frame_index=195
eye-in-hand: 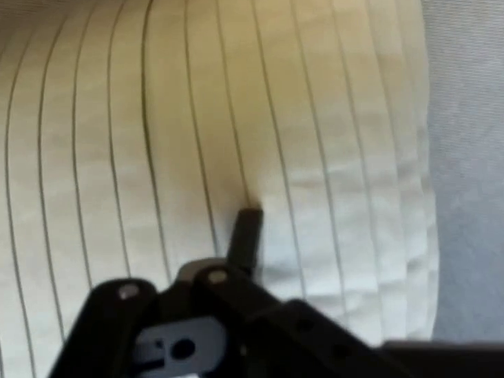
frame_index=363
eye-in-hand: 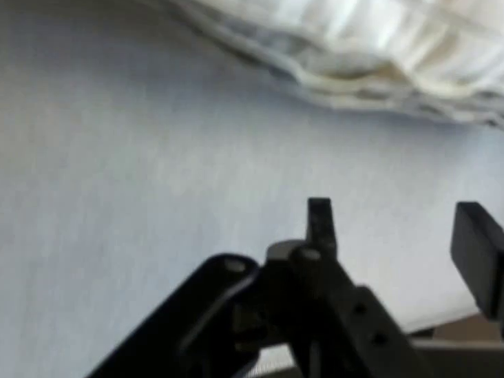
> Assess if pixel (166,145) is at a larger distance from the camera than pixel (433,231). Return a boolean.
false
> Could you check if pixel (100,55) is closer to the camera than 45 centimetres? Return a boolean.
true
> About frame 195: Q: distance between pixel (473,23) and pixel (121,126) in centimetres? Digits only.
18.5
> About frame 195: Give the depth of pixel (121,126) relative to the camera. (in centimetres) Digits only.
18.4
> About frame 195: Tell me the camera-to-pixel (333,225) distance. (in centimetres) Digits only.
17.2
